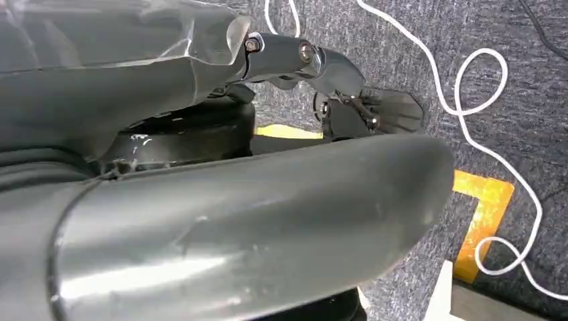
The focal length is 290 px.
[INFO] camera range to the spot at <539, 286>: 56.0 cm
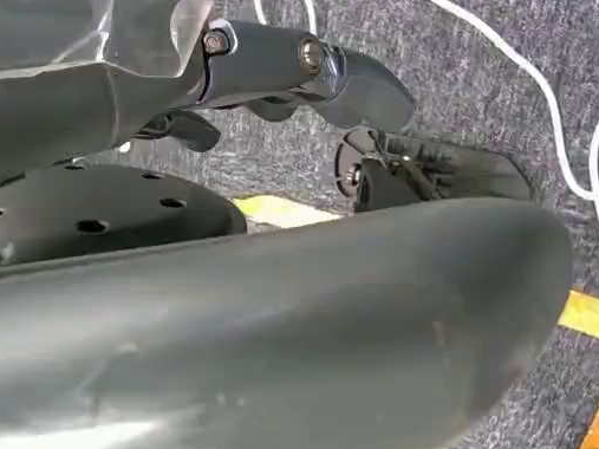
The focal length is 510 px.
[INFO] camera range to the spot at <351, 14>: 64.0 cm
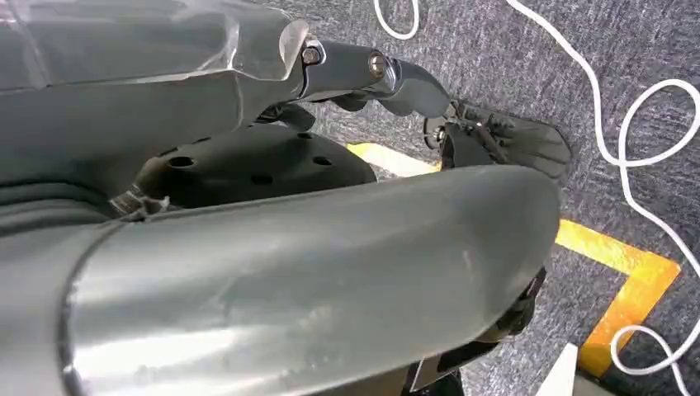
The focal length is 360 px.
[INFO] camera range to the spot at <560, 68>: 51.0 cm
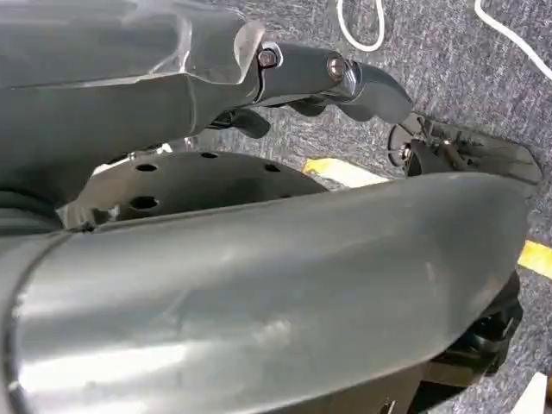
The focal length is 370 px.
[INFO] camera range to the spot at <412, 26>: 56.2 cm
